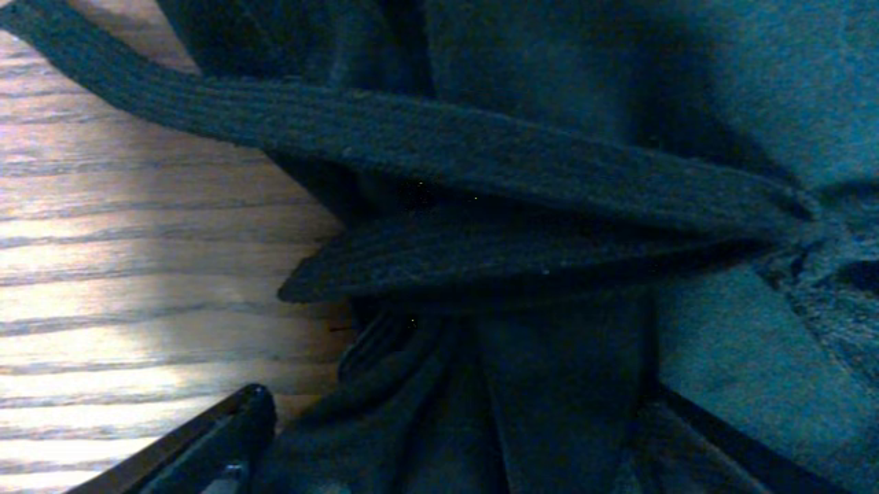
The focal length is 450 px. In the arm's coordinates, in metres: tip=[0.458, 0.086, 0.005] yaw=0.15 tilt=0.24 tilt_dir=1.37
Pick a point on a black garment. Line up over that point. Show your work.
Black garment: pixel (673, 115)
Going straight down, the gripper lands at: (436, 397)
Error right in the picture ≈ 0.059 m
Error up in the picture ≈ 0.062 m
Picture right, in the arm's axes = (cos(yaw), sin(yaw)) = (cos(0.15), sin(0.15)) = (0.989, 0.149)
Picture up, in the arm's axes = (-sin(yaw), cos(yaw)) = (-0.149, 0.989)
Move = error right · picture right + error up · picture up = 0.059 · (0.989, 0.149) + 0.062 · (-0.149, 0.989) = (0.049, 0.070) m
New position = tip + move = (0.458, 0.086) + (0.049, 0.070) = (0.507, 0.156) m
Length of the move = √(0.049² + 0.070²) = 0.085 m
Lined up to begin with (within 0.02 m)? 0.085 ≥ 0.02, so no
